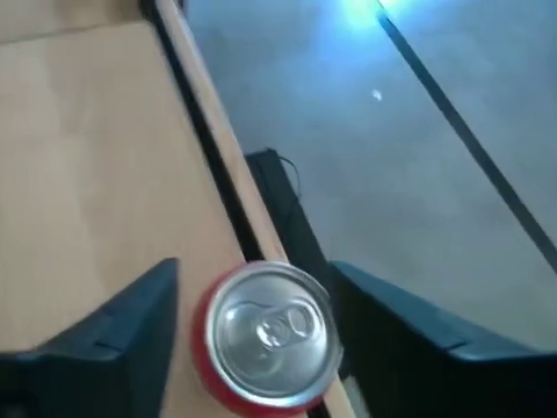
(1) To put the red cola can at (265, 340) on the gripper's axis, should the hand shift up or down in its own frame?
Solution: down
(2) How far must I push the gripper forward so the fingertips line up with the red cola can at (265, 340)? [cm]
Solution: 2.6
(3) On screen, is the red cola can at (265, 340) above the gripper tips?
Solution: no
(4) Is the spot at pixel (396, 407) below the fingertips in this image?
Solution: yes
